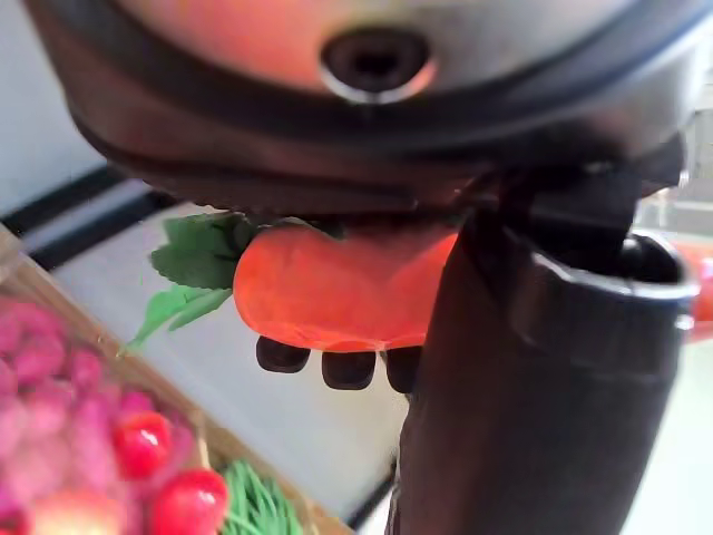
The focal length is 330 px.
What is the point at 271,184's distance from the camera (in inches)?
2.53

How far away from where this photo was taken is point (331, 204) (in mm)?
66

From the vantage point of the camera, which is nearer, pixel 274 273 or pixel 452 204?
pixel 452 204

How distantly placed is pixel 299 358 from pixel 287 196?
76 mm

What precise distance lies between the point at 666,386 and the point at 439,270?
52 mm

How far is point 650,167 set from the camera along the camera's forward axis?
5.8 centimetres

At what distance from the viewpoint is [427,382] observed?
65 millimetres

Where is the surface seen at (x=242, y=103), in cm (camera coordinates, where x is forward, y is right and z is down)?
(5.2, -2.0, -2.8)

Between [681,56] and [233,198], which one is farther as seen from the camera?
[233,198]

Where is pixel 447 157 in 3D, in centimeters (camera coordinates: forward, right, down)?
(5.1, 1.2, -2.0)

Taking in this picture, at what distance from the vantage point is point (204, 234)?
0.105 m

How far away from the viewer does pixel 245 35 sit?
45 mm

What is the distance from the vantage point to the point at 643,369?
0.143 feet

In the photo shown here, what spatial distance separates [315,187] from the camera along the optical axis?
62 mm

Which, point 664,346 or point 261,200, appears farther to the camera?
point 261,200

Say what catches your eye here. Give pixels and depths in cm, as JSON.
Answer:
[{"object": "carrot", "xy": [344, 285], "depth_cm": 9.1}]

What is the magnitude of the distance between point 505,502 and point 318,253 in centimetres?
6.9

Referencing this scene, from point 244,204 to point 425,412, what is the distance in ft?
0.184
